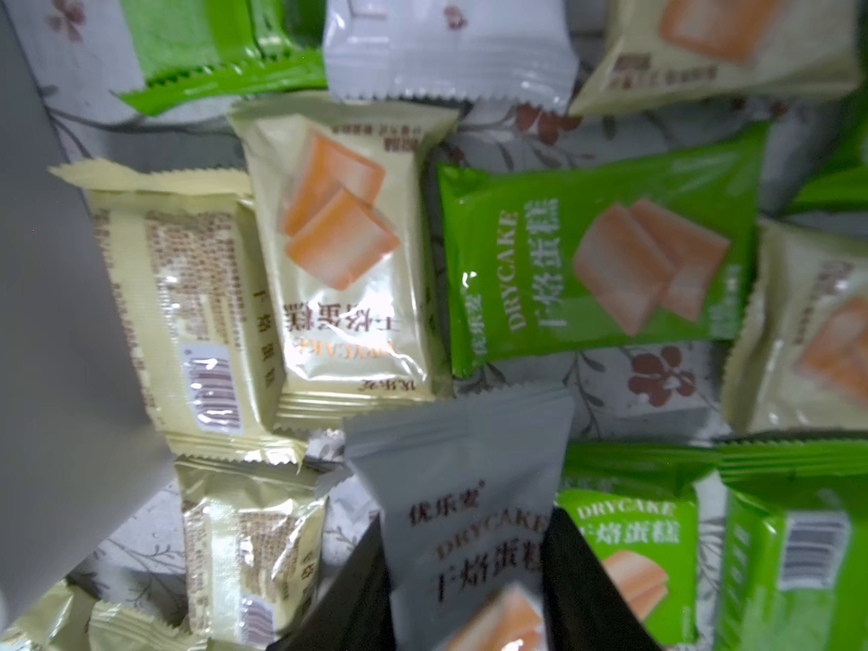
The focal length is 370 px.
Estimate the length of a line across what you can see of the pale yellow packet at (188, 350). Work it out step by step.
True span ≈ 8.1 cm
Edges: (150, 174), (212, 457)
Span in the image = √((212 - 150)² + (457 - 174)²) = 290 px
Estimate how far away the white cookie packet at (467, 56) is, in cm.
7.8
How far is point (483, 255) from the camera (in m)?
0.09
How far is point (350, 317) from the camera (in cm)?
9.5
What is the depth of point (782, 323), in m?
0.09
